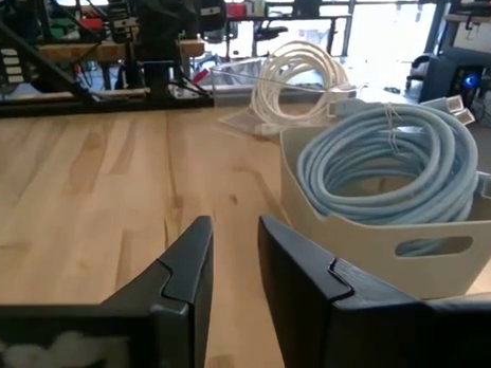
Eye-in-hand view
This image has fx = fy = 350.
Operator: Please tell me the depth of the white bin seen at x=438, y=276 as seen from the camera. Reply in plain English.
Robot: It's about 25.7 cm away.
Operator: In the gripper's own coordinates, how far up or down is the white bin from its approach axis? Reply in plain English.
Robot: About 10.5 cm down.
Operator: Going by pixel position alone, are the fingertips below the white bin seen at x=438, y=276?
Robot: No.
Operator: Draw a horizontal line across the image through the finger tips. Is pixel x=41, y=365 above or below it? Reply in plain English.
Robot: Pixel x=41, y=365 appears below the finger tips in the image.
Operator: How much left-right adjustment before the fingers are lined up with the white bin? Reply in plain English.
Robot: Approximately 16.1 cm right.
